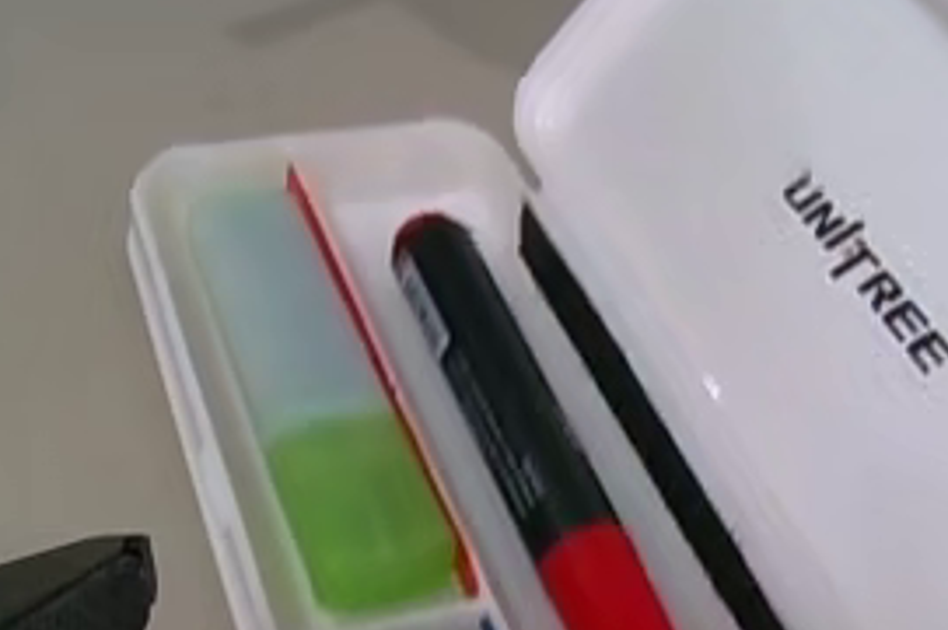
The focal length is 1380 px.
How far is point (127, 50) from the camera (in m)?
0.374
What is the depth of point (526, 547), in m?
0.261
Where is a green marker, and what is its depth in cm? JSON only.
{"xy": [369, 523], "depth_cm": 24.9}
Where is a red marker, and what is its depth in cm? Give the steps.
Position in the image: (561, 512)
Edge pixels: (501, 486), (580, 447)
Size in the image = √((580 − 501)² + (486 − 447)²) = 88 px
Physical size ≈ 1.7 cm
Distance from the camera = focal length × physical size / size in the image = 1380 × 1.7 / 88 = 26.7 cm
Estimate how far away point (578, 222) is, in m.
0.316
